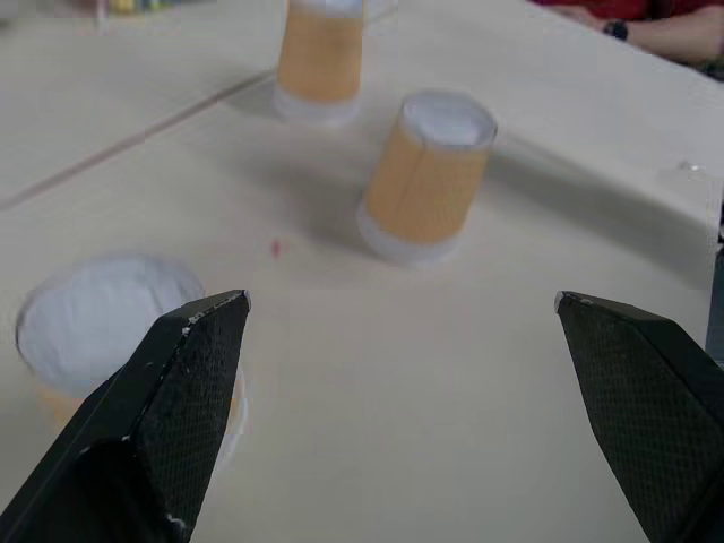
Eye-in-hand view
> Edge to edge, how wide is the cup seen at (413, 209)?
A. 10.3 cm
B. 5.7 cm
B
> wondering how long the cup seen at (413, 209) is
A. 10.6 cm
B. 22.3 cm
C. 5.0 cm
A
